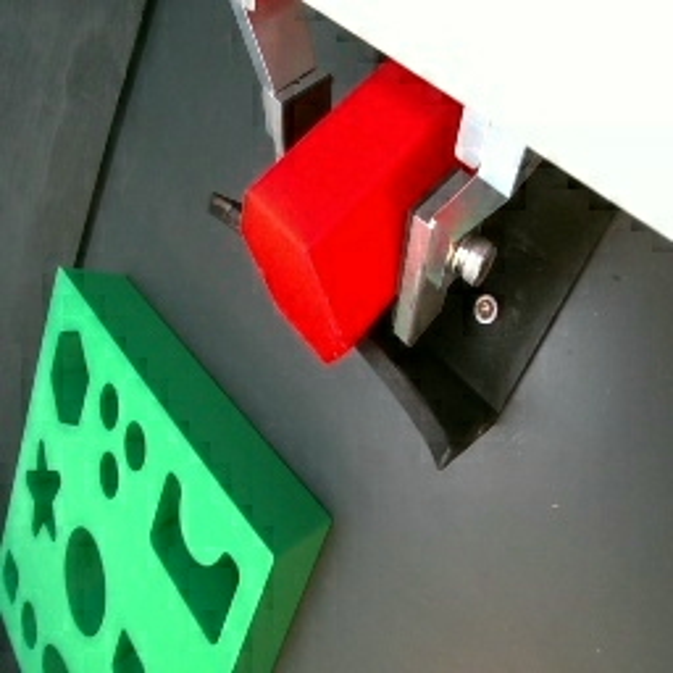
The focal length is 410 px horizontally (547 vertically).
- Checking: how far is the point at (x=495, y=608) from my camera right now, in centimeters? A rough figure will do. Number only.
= 18
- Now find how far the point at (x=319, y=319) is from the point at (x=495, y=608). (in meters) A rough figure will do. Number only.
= 0.13
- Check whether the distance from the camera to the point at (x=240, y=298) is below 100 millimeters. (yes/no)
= No
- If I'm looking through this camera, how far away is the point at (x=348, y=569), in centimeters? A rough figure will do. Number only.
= 22
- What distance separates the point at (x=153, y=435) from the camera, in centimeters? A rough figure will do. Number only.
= 23
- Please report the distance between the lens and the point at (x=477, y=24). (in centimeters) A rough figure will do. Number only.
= 7
